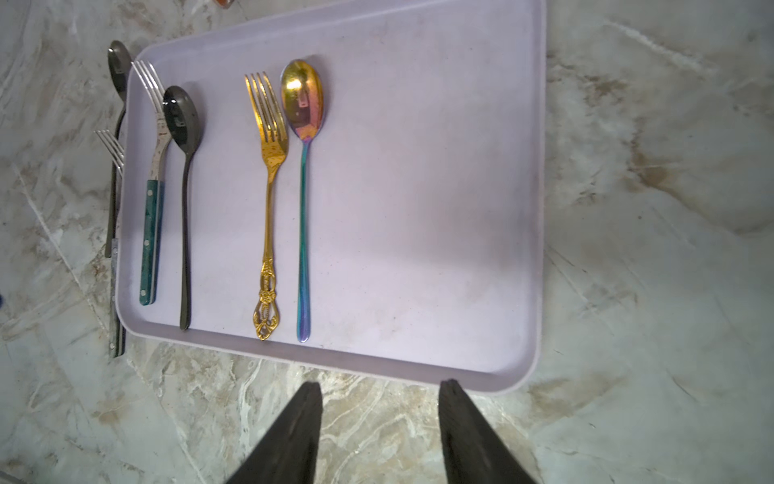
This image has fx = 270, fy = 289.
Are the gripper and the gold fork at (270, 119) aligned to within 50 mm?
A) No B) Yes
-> A
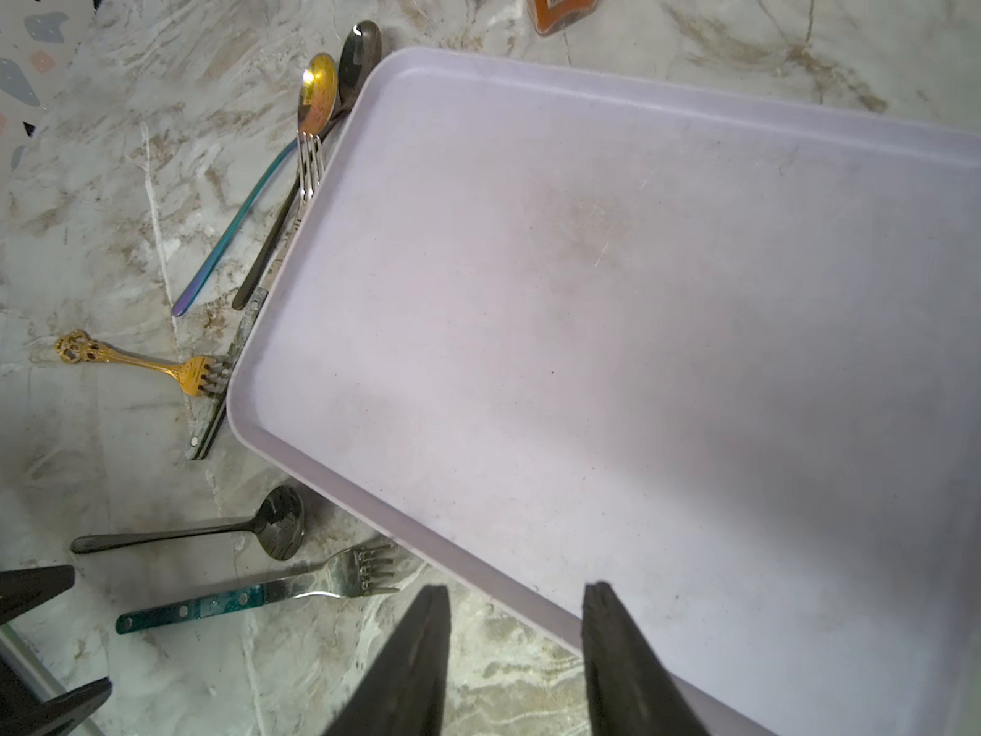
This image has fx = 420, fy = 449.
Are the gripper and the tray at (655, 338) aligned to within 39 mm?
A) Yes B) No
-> B
